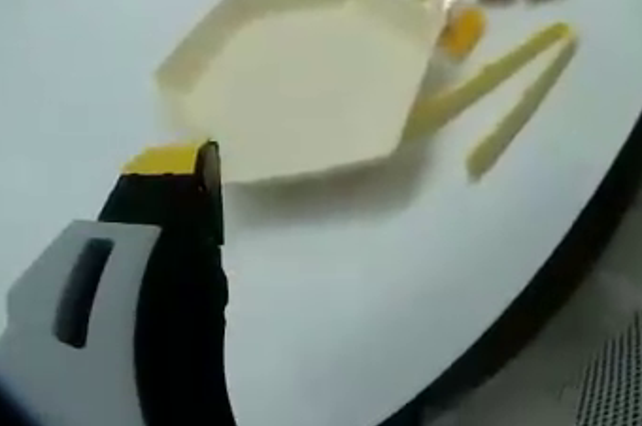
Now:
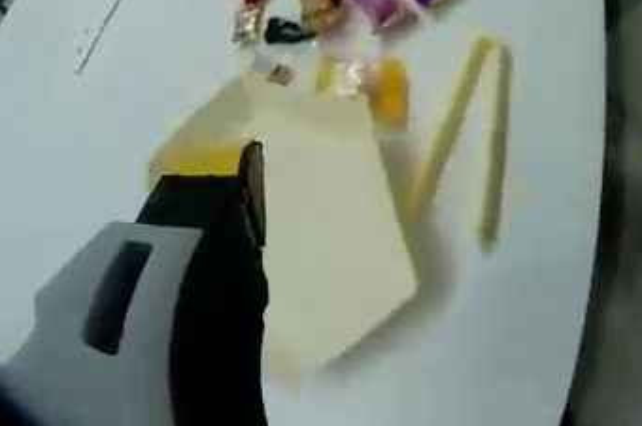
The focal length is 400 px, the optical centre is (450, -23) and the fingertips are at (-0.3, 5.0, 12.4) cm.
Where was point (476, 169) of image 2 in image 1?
[498, 111]
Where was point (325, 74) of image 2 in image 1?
out of view
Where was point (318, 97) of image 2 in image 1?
[407, 3]
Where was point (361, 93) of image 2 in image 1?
[442, 15]
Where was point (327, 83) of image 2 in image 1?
out of view
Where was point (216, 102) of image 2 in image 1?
out of view
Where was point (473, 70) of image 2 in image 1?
[539, 43]
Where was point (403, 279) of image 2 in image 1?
[388, 143]
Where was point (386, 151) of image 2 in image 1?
[431, 66]
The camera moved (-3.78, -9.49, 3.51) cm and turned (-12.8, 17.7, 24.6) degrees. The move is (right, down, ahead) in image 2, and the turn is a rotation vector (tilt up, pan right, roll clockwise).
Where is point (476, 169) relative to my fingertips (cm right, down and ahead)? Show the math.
Match in image 1: (498, 111)
Lens distortion: too large to triangulate
Depth by eye: about 22.9 cm
Right of the camera: about 1.6 cm
Down from the camera: about 12.0 cm
Offset = (right, down, depth) - fingertips = (1.6, 12.0, 22.9) - (-0.3, 5.0, 12.4) = (1.9, 7.0, 10.5) cm
Would closing now pinch that exact spot? no
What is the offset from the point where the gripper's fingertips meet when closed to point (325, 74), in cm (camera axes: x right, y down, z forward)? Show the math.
Match in image 1: out of view, so can't triangulate
Depth by eye: about 27.5 cm
Right of the camera: about -9.1 cm
Down from the camera: about 7.1 cm
Offset = (right, down, depth) - fingertips = (-9.1, 7.1, 27.5) - (-0.3, 5.0, 12.4) = (-8.8, 2.1, 15.1) cm
Would closing now pinch that exact spot? no
